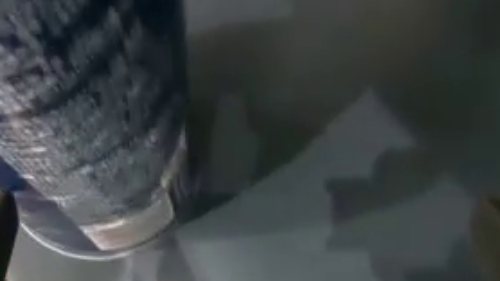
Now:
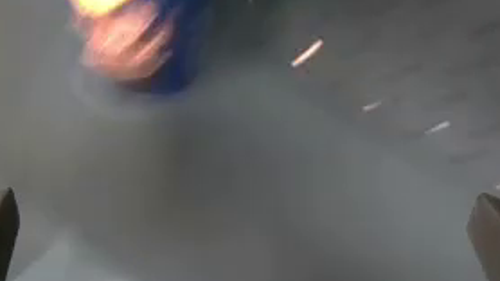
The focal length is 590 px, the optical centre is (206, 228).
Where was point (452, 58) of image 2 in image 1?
out of view
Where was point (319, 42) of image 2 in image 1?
out of view
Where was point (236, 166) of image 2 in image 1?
out of view
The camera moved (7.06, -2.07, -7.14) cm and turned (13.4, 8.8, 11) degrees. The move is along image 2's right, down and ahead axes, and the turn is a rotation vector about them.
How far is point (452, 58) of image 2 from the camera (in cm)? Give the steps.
Match in image 1: out of view, so can't triangulate
Depth ≈ 28.1 cm
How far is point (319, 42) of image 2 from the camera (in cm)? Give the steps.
Match in image 1: out of view, so can't triangulate
Depth ≈ 32.9 cm
